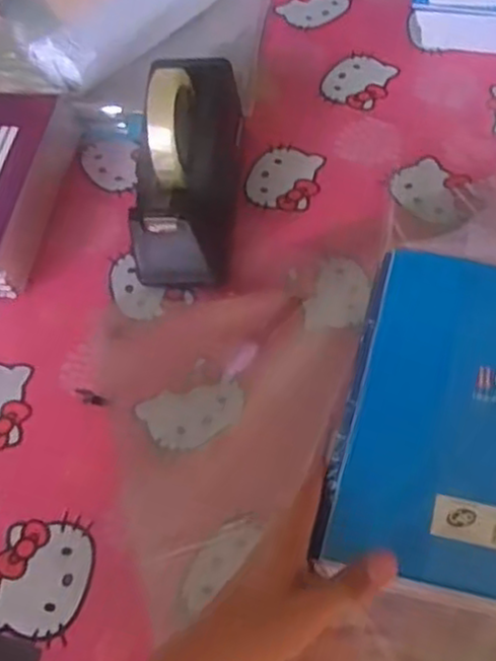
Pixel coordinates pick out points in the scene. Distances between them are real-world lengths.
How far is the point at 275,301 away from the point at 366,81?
0.298 m

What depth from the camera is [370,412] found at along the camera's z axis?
520 mm

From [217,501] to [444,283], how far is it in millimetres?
242

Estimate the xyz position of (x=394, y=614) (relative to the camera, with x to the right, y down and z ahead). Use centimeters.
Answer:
(10.3, 19.8, 52.0)

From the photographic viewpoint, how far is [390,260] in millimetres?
590

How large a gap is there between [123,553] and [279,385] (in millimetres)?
172

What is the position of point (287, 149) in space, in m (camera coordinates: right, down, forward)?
(0.041, -0.185, 0.745)

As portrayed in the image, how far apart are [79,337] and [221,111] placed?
246 millimetres

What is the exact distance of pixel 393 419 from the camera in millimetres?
516

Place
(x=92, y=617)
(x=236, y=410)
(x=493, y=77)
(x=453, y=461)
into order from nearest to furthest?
1. (x=453, y=461)
2. (x=92, y=617)
3. (x=236, y=410)
4. (x=493, y=77)

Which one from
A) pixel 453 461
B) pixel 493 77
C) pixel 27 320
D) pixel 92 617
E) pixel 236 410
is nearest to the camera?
pixel 453 461

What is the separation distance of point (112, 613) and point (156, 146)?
0.364 meters

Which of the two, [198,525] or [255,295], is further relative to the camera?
[255,295]

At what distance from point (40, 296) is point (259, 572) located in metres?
0.363

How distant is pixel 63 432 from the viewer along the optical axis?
62.3 centimetres

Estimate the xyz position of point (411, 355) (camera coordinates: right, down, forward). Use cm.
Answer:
(12.1, 1.8, 53.9)

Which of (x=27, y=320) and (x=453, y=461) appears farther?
(x=27, y=320)

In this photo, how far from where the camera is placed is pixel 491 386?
1.703ft

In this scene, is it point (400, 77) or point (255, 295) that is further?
point (400, 77)

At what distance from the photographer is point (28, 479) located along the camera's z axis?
0.608 meters

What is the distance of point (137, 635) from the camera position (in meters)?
0.540

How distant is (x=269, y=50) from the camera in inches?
33.12

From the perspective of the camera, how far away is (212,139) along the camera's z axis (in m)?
0.691
